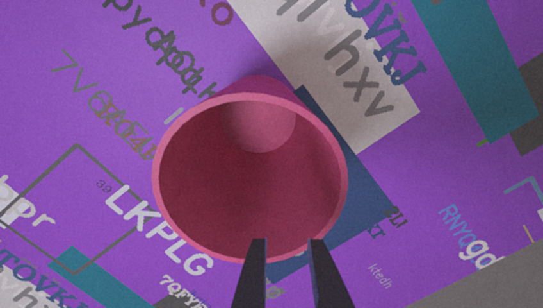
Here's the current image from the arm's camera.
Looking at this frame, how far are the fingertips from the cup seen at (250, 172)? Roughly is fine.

Approx. 9 cm.

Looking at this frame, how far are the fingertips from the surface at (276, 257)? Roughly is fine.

Approx. 3 cm.

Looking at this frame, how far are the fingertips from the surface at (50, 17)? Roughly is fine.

Approx. 21 cm.

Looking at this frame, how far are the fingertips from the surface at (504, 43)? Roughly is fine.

Approx. 20 cm.

